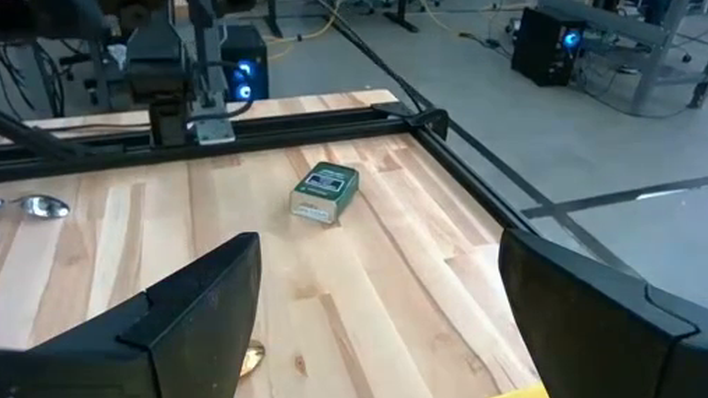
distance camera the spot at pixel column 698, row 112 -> 3.150 meters
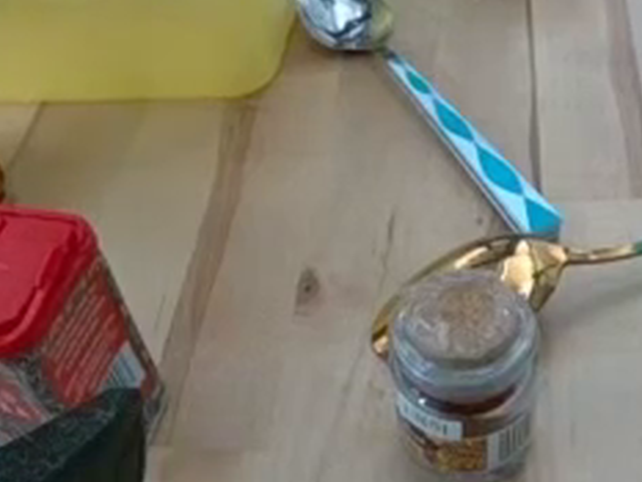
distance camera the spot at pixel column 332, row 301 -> 0.315 meters
